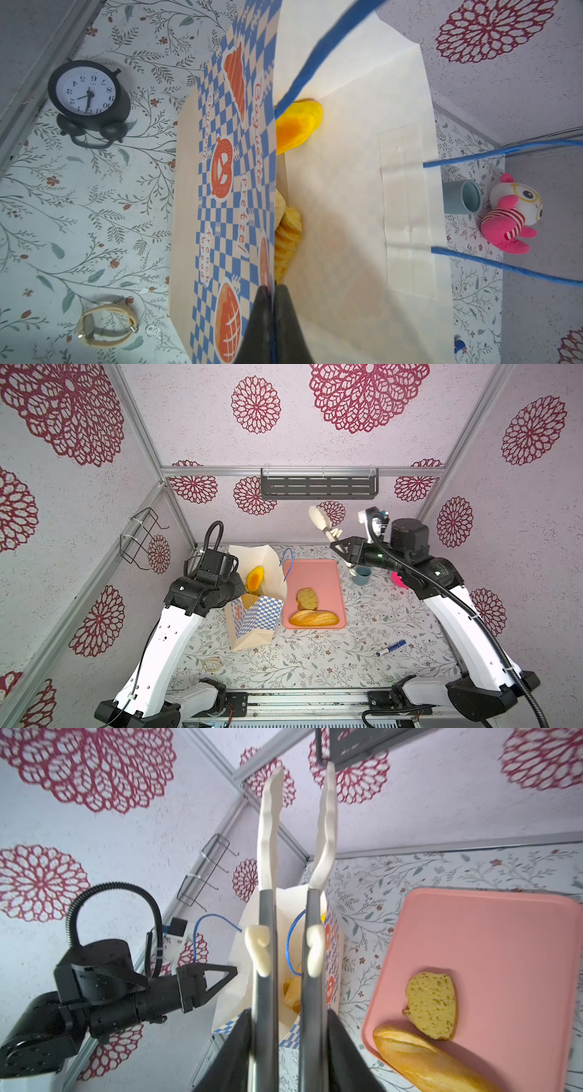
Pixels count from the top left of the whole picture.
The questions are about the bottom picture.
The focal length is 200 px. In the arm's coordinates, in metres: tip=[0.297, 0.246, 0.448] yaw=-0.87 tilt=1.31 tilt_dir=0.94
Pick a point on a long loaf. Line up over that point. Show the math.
Long loaf: at (426, 1062)
Spot straight below the gripper: (453, 1080)
Offset right in the picture ≈ -0.028 m
Offset up in the picture ≈ 0.023 m
Picture right, in the arm's axes = (cos(yaw), sin(yaw)) = (cos(-0.87), sin(-0.87)) = (0.645, -0.764)
Picture up, in the arm's axes = (-sin(yaw), cos(yaw)) = (0.764, 0.645)
Move = offset right × picture right + offset up × picture up = -0.028 × (0.645, -0.764) + 0.023 × (0.764, 0.645) = (0.000, 0.036) m
Goal = tip + move = (0.297, 0.246) + (0.000, 0.036) = (0.297, 0.282) m
Length of the move = √(0.000² + 0.036²) = 0.036 m
Lined up before the move (within 0.02 m)? 0.036 ≥ 0.02, so no
